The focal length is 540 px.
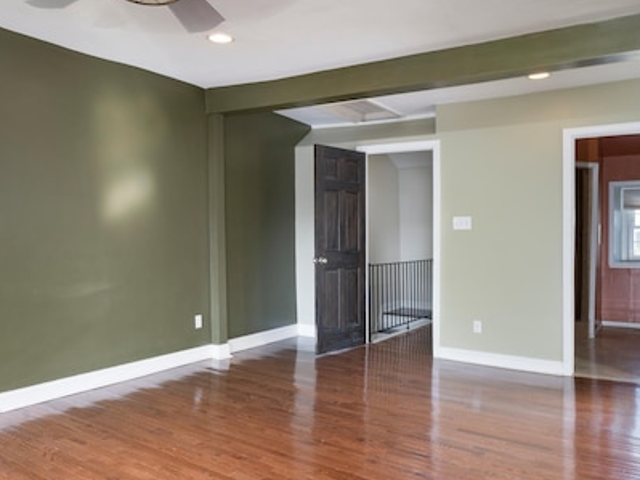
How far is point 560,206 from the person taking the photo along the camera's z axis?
193 inches

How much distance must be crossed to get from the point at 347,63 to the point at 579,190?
4.29m

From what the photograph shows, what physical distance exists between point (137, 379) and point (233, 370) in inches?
33.7

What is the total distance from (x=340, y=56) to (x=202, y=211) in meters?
2.10

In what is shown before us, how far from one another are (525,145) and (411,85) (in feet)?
4.98

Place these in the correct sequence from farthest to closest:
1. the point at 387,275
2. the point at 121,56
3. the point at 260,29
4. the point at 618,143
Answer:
1. the point at 387,275
2. the point at 618,143
3. the point at 121,56
4. the point at 260,29

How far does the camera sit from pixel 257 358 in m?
5.44

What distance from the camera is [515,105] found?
16.8 feet

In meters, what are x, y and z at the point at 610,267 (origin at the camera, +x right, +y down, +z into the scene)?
(4.00, 0.38, 7.57)

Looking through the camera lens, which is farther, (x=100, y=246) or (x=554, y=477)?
(x=100, y=246)

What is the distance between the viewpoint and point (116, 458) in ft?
9.88

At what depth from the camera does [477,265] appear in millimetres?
5313

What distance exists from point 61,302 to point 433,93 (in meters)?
3.65

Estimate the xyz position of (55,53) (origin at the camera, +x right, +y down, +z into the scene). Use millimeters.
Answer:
(-1966, -1376, 4069)

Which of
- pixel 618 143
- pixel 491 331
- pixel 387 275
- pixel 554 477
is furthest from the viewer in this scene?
pixel 387 275

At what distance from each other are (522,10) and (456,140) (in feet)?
7.03

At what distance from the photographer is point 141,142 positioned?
15.7 ft

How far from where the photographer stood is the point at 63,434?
337 centimetres

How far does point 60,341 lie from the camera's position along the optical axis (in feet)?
13.5

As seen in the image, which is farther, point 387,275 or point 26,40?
point 387,275

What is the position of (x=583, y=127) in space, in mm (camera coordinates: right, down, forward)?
(2298, -976, 4836)

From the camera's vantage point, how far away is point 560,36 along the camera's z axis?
11.8 feet

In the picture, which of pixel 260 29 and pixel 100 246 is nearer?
pixel 260 29
